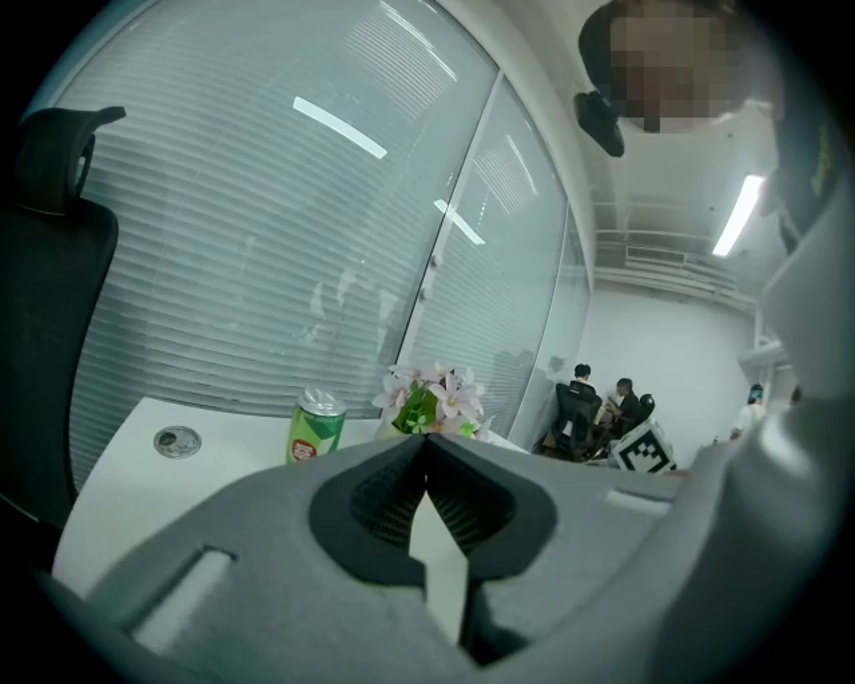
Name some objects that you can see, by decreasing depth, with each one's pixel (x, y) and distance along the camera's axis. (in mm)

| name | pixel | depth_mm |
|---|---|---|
| black office chair | [579, 404] | 1773 |
| pink flower bouquet | [414, 401] | 270 |
| green soda can | [318, 418] | 198 |

